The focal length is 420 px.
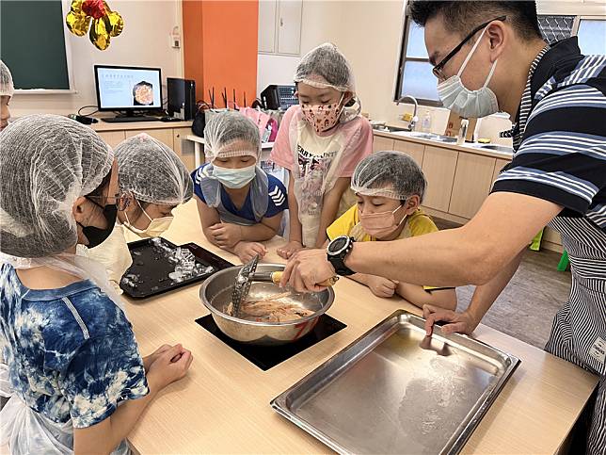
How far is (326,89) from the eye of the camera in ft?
5.47

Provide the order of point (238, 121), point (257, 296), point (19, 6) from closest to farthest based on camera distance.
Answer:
point (257, 296) → point (238, 121) → point (19, 6)

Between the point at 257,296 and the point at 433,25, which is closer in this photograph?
the point at 433,25

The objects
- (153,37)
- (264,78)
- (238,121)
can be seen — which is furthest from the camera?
(264,78)

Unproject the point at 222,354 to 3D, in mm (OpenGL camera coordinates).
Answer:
(-194, -306, -1019)

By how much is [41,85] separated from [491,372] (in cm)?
422

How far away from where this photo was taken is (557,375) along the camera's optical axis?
1.03 meters

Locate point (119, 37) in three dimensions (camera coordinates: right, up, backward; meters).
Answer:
(-1.81, 1.87, -4.15)

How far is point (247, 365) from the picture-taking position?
98 cm

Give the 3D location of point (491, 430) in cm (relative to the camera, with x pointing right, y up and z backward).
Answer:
(38, -40, -84)

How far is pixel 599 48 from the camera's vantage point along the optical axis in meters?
3.96

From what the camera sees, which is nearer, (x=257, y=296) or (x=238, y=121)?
(x=257, y=296)

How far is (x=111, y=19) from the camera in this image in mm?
3361

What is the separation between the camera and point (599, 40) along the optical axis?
13.1ft

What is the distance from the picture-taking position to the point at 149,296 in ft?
4.04

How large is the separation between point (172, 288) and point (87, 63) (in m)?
3.68

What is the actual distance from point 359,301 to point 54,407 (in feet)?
2.70

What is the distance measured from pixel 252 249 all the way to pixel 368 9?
4.89m

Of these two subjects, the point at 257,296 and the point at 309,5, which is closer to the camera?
the point at 257,296

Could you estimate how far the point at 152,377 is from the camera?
884 millimetres

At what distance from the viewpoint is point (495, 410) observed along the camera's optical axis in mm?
897

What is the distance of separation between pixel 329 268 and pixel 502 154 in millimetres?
3598

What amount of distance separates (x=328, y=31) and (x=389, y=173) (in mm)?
5058
